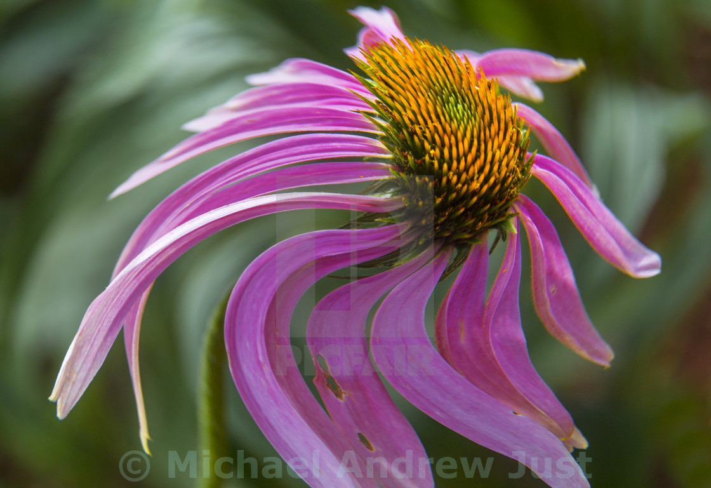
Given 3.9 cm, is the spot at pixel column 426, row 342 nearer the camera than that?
no
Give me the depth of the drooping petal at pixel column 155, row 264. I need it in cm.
about 9.0 cm
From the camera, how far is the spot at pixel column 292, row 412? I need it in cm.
about 8.8 cm
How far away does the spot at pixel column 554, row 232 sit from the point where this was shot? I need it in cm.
about 10.2 cm
